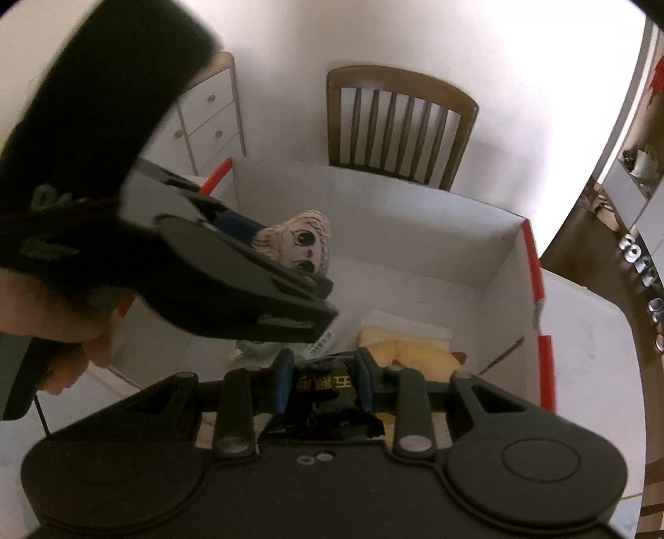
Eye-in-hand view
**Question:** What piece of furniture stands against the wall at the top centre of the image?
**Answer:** A wooden chair with a slatted back

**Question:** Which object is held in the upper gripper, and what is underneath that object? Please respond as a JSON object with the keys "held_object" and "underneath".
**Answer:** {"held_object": "small doll-like item with a face", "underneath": "open white box with red edges"}

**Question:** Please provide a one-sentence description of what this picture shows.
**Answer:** A hand-operated black gripper holds a small item with a cartoon-like face over an open white box with red edges, which contains several packaged items and sits on a pale table in a room with a wooden chair and white drawers.

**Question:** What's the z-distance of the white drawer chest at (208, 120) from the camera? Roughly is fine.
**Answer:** 81 centimetres

